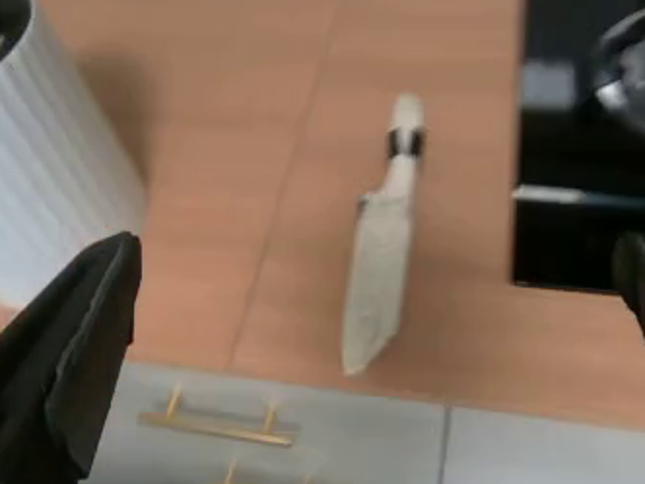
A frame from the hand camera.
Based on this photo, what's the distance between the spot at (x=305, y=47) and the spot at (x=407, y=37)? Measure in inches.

3.6 inches

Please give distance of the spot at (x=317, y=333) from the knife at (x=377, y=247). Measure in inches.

2.9 inches

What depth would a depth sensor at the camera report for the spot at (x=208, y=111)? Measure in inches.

21.7 inches

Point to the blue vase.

not in view

